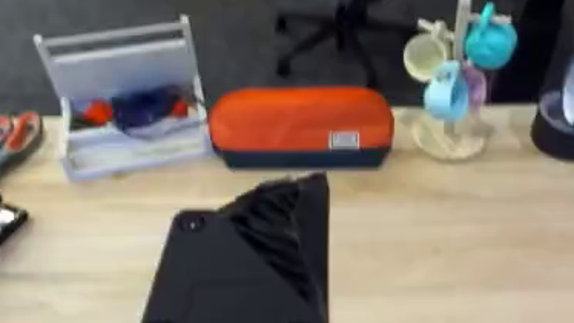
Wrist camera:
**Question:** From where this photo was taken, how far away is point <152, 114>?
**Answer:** Approximately 74.4cm

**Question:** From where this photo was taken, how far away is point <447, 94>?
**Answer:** Approximately 64.3cm

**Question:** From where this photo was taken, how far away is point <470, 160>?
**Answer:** Approximately 71.8cm

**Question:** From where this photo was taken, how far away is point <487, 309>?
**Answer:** Approximately 56.2cm

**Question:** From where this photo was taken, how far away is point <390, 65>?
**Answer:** Approximately 237.2cm

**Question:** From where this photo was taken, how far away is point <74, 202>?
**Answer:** Approximately 70.9cm

